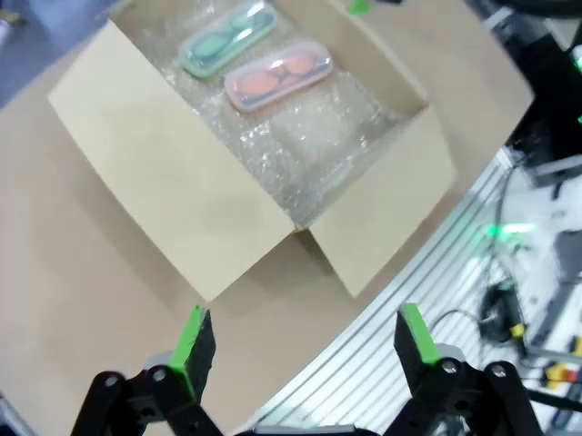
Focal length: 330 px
**Of the two, the mint case @ (225, 41) and the spot at (113, 114), which is closest to the camera?**
The spot at (113, 114)

**If I'm looking through this camera, how far away is the box @ (191, 200)?**
About 333 millimeters

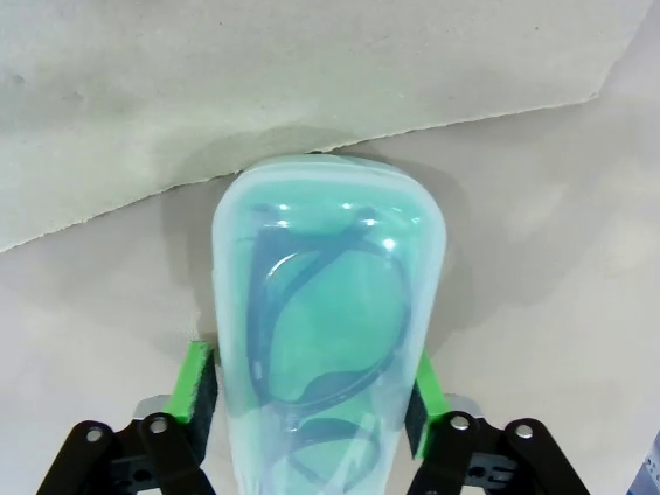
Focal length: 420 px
**If I'm looking through this camera, how far away is the spot at (551, 349)?**
About 152 millimeters

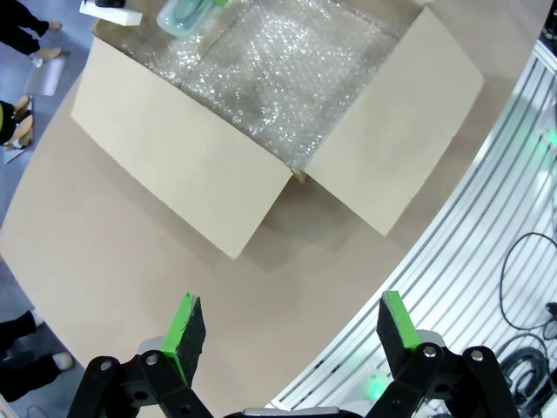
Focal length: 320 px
**If I'm looking through this camera, how far away is the box @ (173, 148)?**
About 337 millimeters

